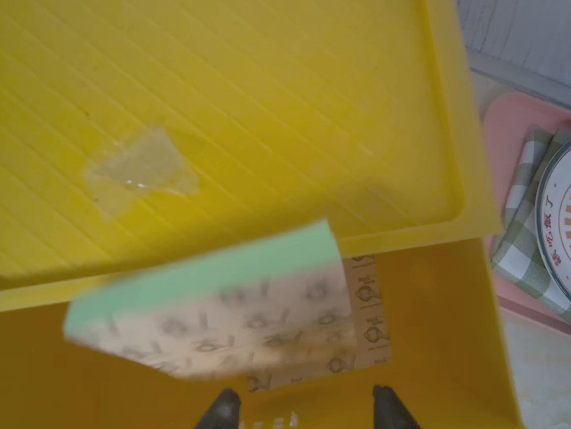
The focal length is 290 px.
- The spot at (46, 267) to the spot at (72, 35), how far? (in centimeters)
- 7.9 centimetres
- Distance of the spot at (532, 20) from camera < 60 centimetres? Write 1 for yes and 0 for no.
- 1
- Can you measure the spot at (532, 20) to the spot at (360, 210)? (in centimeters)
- 35.3 centimetres
